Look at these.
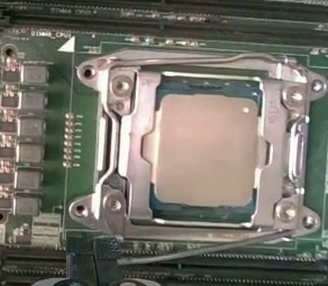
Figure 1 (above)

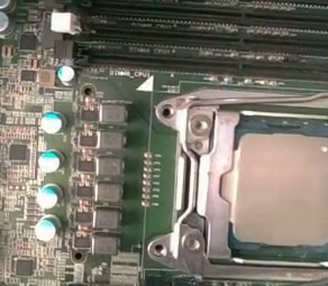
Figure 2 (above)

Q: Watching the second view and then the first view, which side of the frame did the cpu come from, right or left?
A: right
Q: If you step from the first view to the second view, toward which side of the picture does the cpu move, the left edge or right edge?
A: right edge
